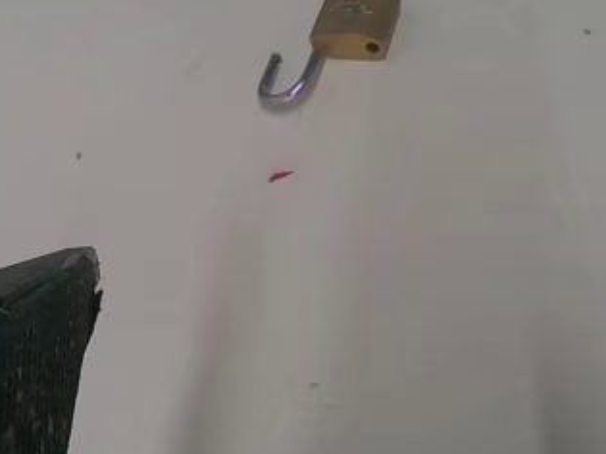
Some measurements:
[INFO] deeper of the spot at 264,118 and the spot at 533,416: The spot at 264,118
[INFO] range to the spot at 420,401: 17.0 cm
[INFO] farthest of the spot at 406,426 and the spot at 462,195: The spot at 462,195
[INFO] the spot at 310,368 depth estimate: 18.1 cm
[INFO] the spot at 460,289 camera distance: 18.2 cm
